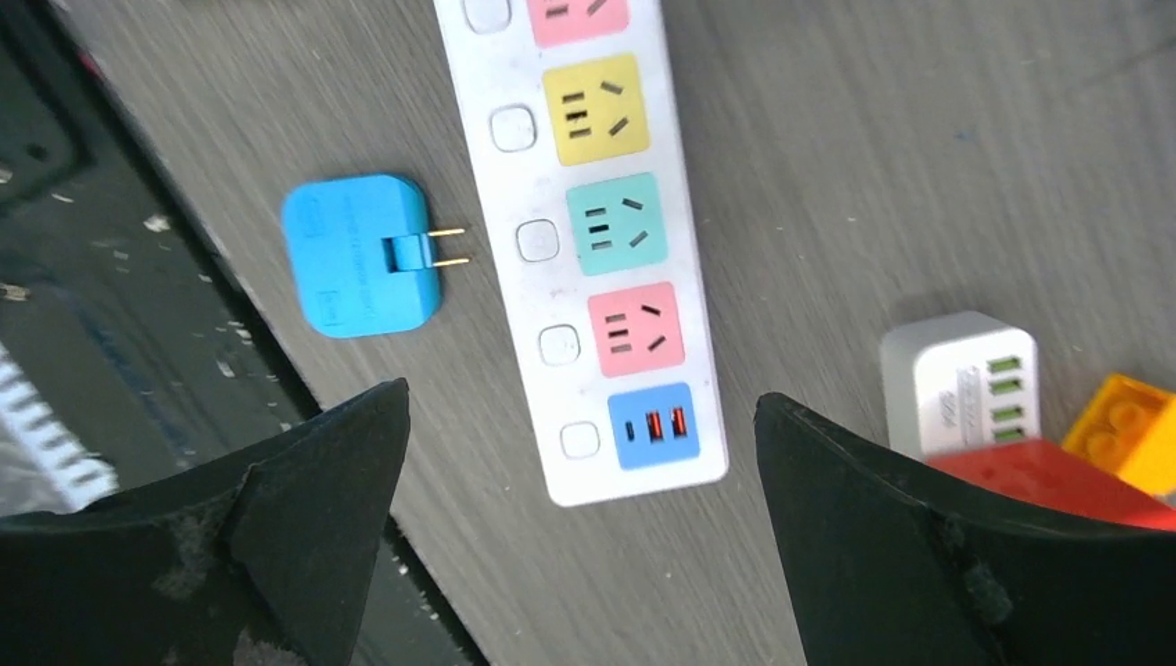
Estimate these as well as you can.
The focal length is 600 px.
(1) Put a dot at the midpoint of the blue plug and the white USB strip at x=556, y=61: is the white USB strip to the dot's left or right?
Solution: Right.
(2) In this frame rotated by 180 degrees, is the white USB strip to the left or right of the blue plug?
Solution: Left.
